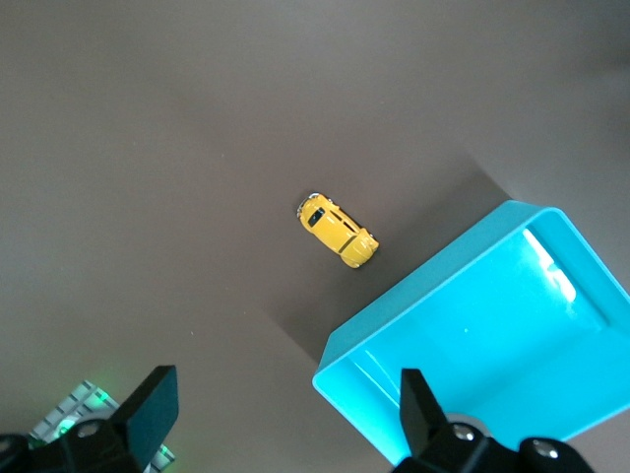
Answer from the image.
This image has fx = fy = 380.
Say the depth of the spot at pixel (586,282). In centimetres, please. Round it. ~45 cm
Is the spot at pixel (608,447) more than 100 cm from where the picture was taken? No
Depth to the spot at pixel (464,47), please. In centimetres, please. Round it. ~41 cm
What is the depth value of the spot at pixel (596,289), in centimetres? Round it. ~43 cm
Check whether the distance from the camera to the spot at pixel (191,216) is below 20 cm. No
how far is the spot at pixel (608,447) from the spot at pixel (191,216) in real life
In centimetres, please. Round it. ~66 cm
